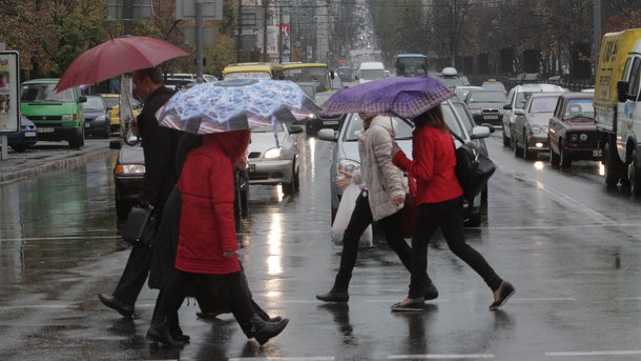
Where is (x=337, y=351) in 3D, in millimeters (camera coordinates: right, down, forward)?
(109, 1070, 8242)

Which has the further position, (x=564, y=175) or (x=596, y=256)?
(x=564, y=175)

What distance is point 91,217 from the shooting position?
18109 millimetres

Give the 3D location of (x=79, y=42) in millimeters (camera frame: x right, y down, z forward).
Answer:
(-8844, -5048, 48094)

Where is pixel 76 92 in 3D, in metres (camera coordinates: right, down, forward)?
(-7.29, -2.64, 39.16)

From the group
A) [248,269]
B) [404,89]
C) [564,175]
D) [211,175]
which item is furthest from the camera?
[564,175]

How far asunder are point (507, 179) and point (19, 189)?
8.86 metres

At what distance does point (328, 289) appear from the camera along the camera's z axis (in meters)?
10.9

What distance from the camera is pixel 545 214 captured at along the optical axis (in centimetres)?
1742

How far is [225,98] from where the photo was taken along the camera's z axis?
804 cm

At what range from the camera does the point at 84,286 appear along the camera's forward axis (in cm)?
1130

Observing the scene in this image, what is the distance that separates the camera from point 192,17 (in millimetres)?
28156

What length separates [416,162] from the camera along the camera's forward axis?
30.7 ft

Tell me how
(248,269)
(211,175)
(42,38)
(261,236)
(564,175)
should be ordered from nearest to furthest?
(211,175)
(248,269)
(261,236)
(564,175)
(42,38)

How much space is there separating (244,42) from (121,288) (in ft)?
116

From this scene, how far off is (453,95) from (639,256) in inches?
158

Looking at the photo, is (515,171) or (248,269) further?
(515,171)

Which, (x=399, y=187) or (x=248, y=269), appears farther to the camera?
(x=248, y=269)

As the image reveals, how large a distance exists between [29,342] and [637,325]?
4093 millimetres

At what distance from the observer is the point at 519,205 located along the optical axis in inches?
738

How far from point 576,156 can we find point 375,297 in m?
17.1

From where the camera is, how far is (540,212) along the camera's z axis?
17750 mm

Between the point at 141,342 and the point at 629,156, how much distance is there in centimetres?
1325
